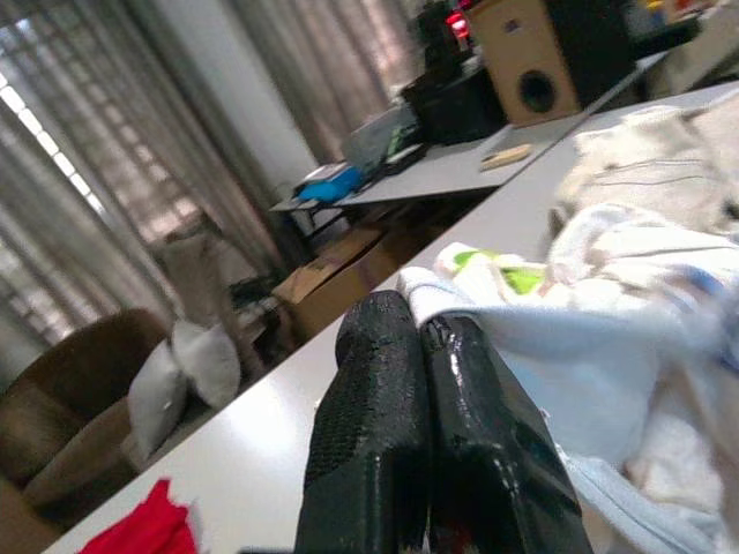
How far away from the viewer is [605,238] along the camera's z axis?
16.94 inches

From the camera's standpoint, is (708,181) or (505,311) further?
(708,181)

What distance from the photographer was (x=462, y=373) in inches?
2.62

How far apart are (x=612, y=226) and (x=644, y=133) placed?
0.683 ft

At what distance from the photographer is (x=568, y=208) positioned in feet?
1.880

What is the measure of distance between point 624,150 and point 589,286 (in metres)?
0.274

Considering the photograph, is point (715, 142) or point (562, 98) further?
point (562, 98)

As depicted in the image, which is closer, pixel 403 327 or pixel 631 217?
pixel 403 327

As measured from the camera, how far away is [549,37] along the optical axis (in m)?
1.038

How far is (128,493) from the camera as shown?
68.8cm

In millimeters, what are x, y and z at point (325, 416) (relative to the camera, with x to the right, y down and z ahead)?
(-7, 20, 68)

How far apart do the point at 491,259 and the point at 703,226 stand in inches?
11.72

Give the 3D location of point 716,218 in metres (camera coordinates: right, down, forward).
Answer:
(0.297, -0.052, 0.403)

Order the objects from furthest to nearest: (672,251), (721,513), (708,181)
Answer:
(708,181) > (672,251) > (721,513)

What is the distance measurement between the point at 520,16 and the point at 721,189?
2.621ft

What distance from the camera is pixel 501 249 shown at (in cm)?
72.3

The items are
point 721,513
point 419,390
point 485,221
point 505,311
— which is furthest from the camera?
point 485,221

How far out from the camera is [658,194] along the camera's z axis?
0.491 metres

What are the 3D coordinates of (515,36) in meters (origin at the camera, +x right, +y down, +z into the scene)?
(0.336, -0.577, 1.104)

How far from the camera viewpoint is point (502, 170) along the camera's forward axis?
3.391 ft

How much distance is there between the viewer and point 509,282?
2.042 feet

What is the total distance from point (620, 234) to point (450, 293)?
1.274 feet

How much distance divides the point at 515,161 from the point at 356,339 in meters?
1.045
